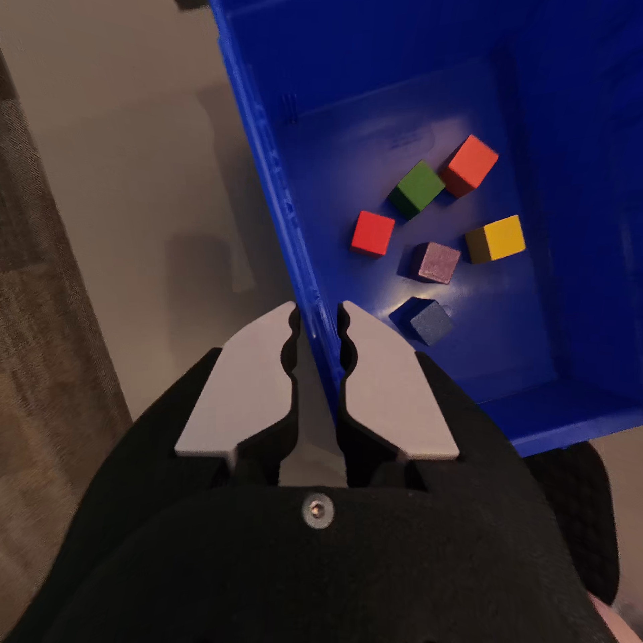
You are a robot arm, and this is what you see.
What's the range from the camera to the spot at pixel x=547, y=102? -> 18.4 centimetres
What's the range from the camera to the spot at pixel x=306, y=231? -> 21.2 centimetres
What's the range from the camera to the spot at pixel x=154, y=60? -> 19.9 centimetres
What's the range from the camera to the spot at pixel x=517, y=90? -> 20.1 centimetres
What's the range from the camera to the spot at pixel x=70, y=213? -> 21.0 centimetres
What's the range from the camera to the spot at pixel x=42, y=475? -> 99.8 centimetres
